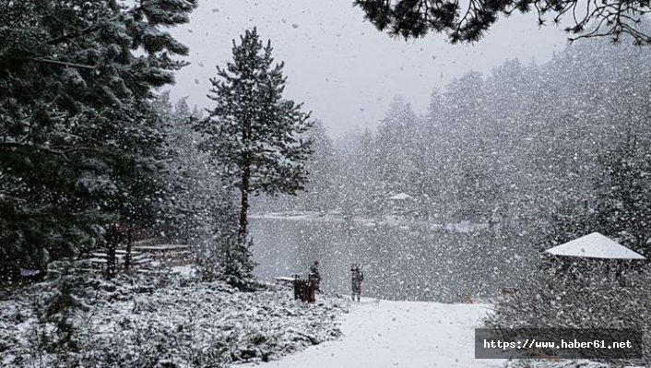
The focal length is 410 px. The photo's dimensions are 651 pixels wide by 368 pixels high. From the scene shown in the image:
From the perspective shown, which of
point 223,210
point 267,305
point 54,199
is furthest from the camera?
point 223,210

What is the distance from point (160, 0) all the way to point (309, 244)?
39.8 m

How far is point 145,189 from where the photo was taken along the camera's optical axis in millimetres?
22375

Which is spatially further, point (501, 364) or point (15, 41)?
point (501, 364)

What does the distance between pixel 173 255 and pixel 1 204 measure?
70.9 feet

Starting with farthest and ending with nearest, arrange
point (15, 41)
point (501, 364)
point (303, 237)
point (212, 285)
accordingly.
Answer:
point (303, 237), point (212, 285), point (501, 364), point (15, 41)

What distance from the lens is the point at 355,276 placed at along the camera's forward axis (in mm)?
17969

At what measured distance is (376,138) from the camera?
73.4 metres

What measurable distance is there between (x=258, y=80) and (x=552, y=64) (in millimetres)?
75700

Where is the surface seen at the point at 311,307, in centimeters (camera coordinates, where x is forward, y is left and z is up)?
(1428, 50, -431)

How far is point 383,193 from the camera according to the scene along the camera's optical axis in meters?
65.1

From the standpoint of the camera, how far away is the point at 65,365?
6426mm

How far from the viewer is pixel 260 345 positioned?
8469 millimetres

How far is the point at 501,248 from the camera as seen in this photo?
38.3 metres

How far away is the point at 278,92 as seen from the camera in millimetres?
18188

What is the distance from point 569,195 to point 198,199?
29909 mm

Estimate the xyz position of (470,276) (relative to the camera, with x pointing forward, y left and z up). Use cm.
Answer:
(2903, -1030, -654)

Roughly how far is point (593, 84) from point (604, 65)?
9.67 metres

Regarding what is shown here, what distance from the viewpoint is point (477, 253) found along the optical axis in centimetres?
3728

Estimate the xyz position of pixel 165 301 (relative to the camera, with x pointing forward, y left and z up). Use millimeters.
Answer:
(12094, 4728, -3461)

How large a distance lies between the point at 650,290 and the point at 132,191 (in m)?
21.6

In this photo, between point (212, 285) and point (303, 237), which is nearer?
point (212, 285)

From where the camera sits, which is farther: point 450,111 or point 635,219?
point 450,111
